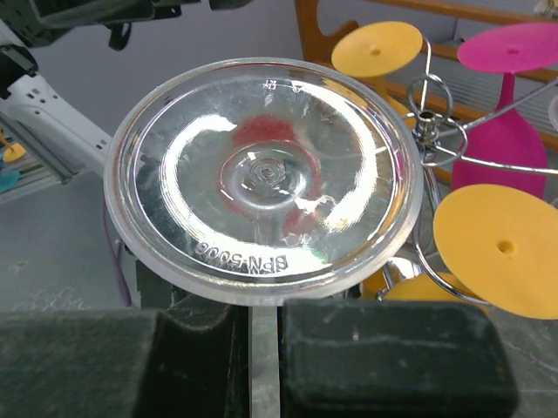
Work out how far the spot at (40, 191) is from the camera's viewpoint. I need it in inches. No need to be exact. 32 inches
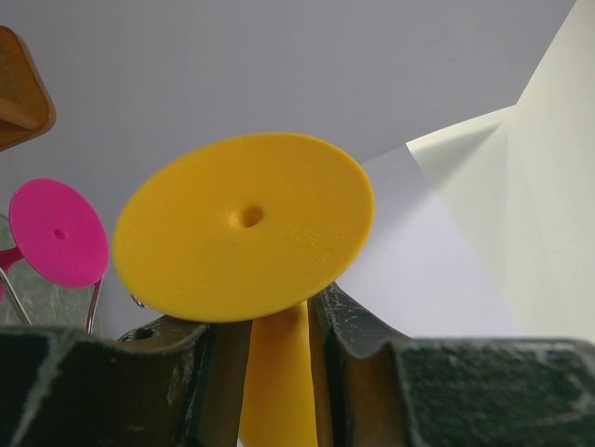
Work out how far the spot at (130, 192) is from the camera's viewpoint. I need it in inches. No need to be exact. 31 inches
